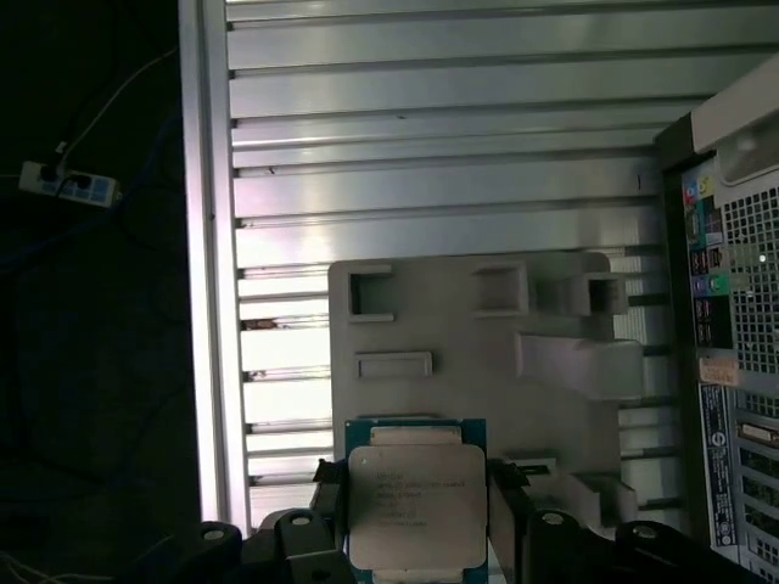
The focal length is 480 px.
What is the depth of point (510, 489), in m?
0.13
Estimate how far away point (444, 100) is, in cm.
38.0
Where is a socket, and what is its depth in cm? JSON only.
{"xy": [101, 194], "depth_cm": 117.5}
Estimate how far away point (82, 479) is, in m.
1.17
